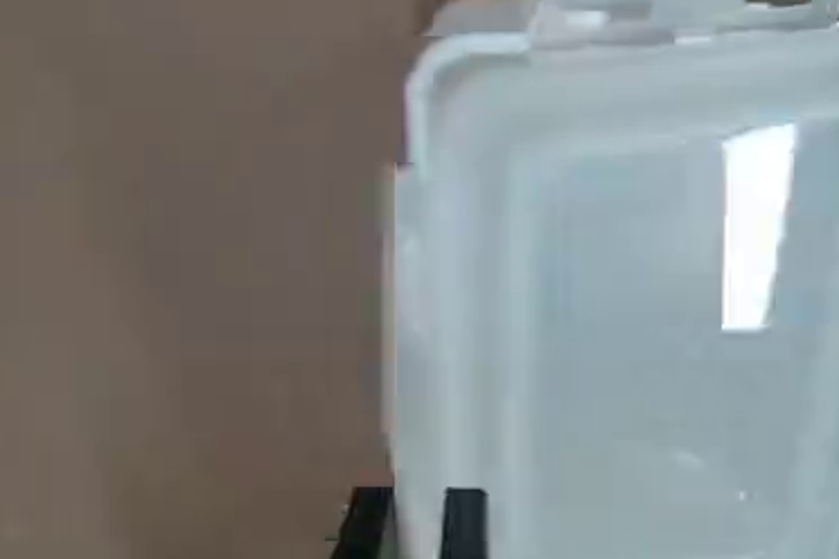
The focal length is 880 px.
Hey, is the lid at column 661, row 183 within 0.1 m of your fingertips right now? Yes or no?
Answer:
No.
